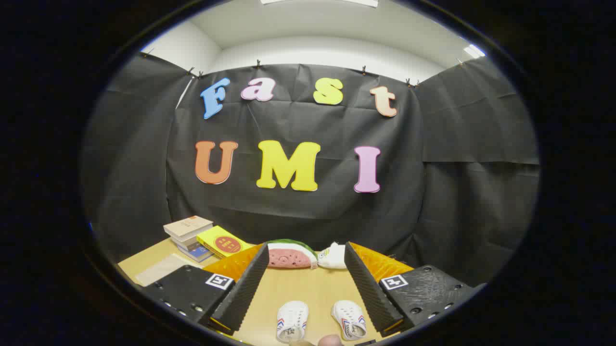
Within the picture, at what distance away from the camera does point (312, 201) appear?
89.2 centimetres

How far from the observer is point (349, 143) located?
2.979ft

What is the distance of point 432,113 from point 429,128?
126 mm

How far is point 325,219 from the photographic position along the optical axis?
2.912ft

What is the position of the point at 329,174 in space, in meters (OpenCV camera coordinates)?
(0.099, -0.011, 0.903)

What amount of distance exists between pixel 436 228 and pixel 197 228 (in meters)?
1.344

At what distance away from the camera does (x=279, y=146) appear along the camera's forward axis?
2.941ft

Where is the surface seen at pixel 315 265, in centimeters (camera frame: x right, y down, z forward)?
(1.4, 46.6, 59.1)

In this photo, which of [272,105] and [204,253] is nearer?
[204,253]

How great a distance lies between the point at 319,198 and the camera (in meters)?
0.893

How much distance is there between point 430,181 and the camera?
0.784 m

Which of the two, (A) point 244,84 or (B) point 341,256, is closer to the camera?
(B) point 341,256

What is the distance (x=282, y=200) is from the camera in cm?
88.9

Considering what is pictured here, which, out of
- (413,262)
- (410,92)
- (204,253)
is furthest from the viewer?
(410,92)

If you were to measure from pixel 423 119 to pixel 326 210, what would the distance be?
1.001 m

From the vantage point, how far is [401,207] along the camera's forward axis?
88.1 cm

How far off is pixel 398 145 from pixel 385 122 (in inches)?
7.62

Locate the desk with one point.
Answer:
[298, 288]
